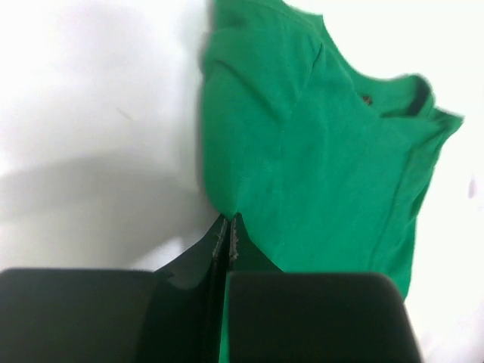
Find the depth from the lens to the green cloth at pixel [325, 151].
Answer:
0.195 meters
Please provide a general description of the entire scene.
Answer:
A piece of green fabric lies on a pale, plain surface, with folds and raised creases along its edges. Dark gripper fingers extend into the view from the bottom of the image and meet near the fabric. Soft shadows fall across the surface to the left.
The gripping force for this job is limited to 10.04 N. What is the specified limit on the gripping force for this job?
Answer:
The gripping force is limited to 10.04 N.
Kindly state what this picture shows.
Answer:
The picture shows a rumpled green cloth on a whitish surface, with the black fingers of a gripper positioned at its edge.
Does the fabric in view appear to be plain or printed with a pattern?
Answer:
Plain, without a printed pattern.
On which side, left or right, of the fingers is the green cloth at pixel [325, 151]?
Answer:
Right
